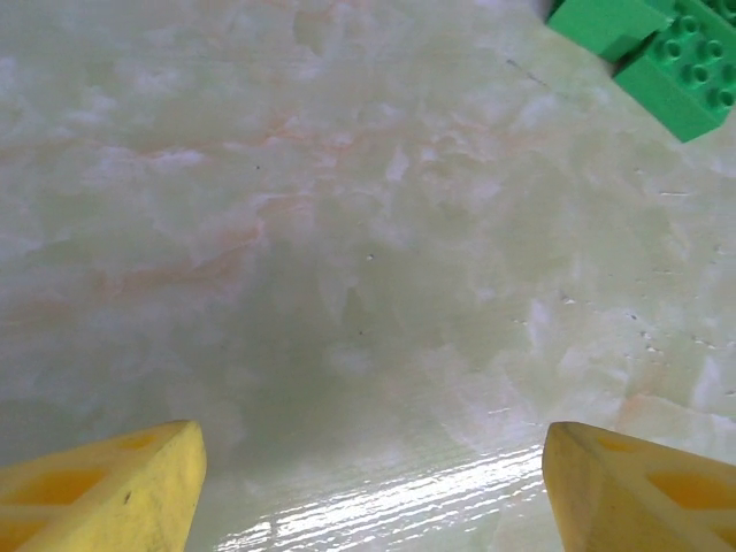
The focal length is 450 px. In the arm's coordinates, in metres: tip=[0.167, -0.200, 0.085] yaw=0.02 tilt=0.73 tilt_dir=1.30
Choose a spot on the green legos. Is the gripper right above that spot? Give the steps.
Green legos: at (661, 52)
Where the gripper would land: (324, 392)
Offset right in the picture ≈ 0.137 m
Offset up in the picture ≈ 0.142 m
Picture right, in the arm's axes = (cos(yaw), sin(yaw)) = (cos(0.02), sin(0.02)) = (1.000, 0.020)
Picture up, in the arm's axes = (-sin(yaw), cos(yaw)) = (-0.020, 1.000)
Move = offset right × picture right + offset up × picture up = 0.137 × (1.000, 0.020) + 0.142 × (-0.020, 1.000) = (0.134, 0.145) m
Target = tip + move = (0.167, -0.200) + (0.134, 0.145) = (0.301, -0.055) m
Distance to move = √(0.134² + 0.145²) = 0.197 m
Lined up (within 0.02 m)? 0.197 ≥ 0.02, so no
